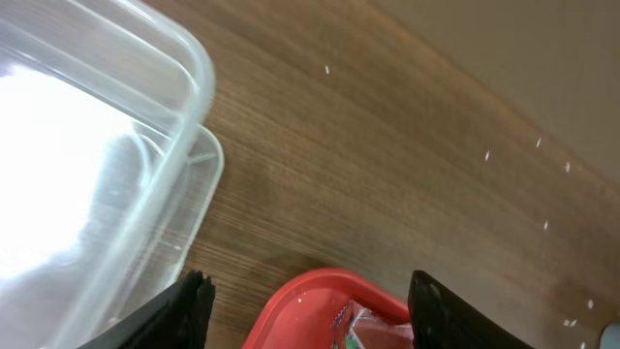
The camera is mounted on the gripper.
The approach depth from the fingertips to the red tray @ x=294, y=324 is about 0.07 m.
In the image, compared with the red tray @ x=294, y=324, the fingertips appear higher.
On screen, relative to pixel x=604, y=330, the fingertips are higher.
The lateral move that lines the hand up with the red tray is 0.01 m to the left.
